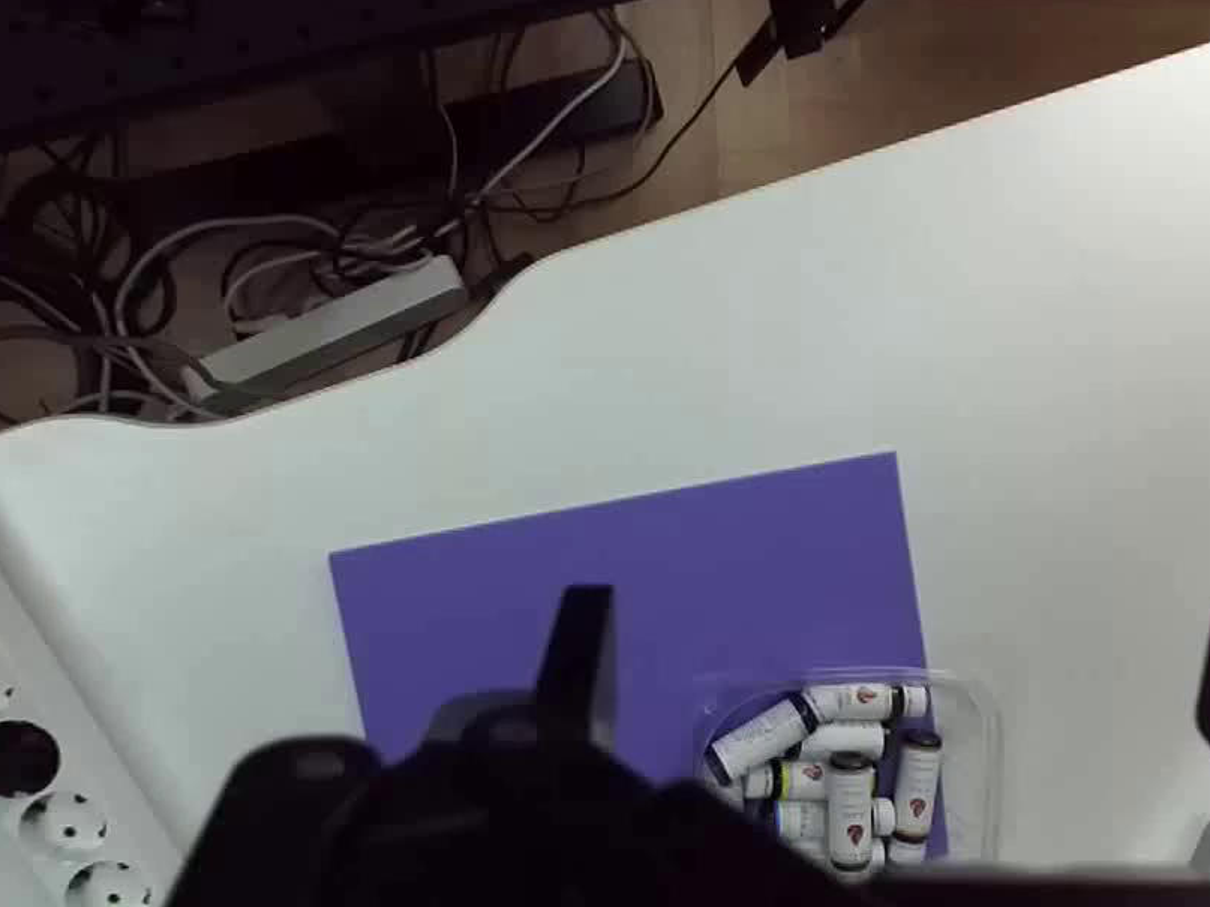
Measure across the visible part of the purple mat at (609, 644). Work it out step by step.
Physical size ≈ 32.4 cm
Edge pixels: (358, 691), (915, 589)
Apparent size = √((915 - 358)² + (691 - 589)²) = 566 px
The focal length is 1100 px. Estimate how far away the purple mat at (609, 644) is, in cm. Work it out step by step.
Depth = focal length · physical size / apparent size = 1100 · 32.4 / 566 = 63.0 cm
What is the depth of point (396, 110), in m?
1.235
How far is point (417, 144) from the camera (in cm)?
133.3
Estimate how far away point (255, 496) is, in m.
0.576
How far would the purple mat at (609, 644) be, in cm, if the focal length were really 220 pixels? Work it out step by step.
Depth = focal length · physical size / apparent size = 220 · 32.4 / 566 = 12.6 cm
